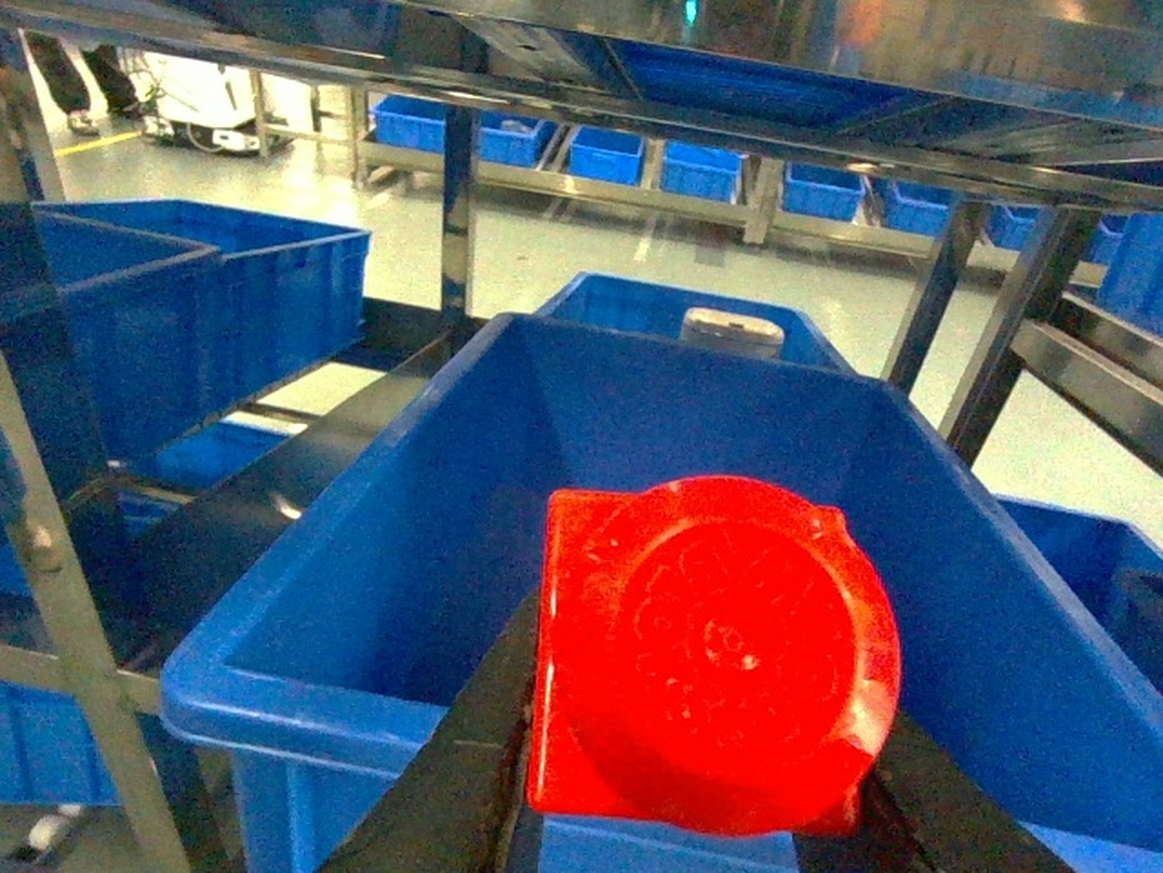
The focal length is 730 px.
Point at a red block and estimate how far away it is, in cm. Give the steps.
Pixel: (709, 655)
Edge pixels: (539, 642), (900, 668)
Span in the image = sqrt((900 - 539)^2 + (668 - 642)^2) = 362 px
True span ≈ 3.3 cm
Distance = focal length * true span / span in the image = 730 * 3.3 / 362 = 6.7 cm
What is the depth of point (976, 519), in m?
0.43
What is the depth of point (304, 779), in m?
0.22
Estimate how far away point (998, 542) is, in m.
0.40
